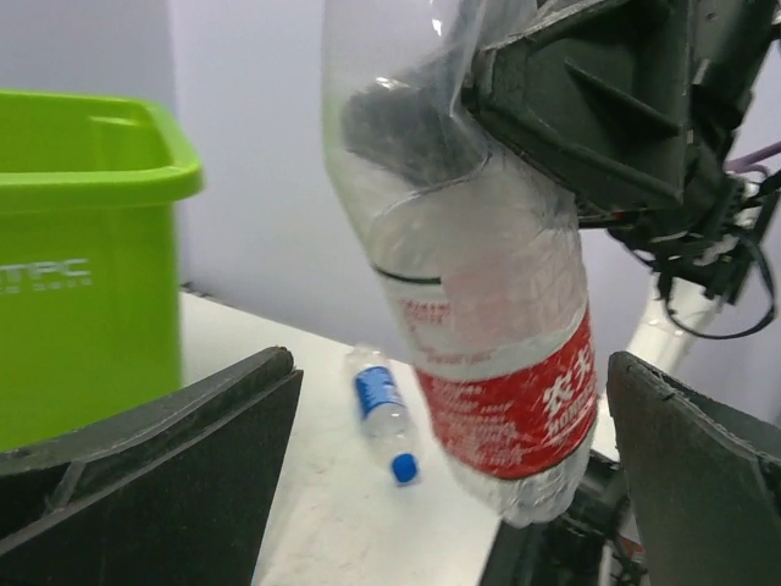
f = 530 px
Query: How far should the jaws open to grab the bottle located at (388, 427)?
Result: About 56 millimetres.
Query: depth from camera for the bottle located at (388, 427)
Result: About 652 millimetres.
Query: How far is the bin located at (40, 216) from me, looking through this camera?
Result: About 315 millimetres.
